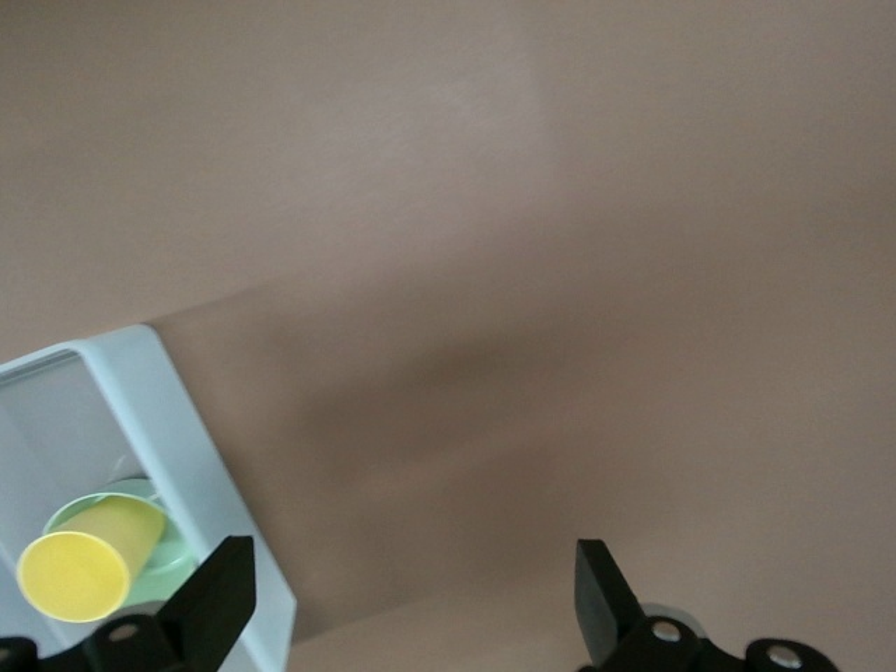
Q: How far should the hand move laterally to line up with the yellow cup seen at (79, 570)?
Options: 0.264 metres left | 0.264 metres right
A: 0.264 metres left
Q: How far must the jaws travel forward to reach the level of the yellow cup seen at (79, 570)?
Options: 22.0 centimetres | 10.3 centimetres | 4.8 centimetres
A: 22.0 centimetres
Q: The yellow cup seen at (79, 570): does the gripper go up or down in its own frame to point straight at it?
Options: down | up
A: down
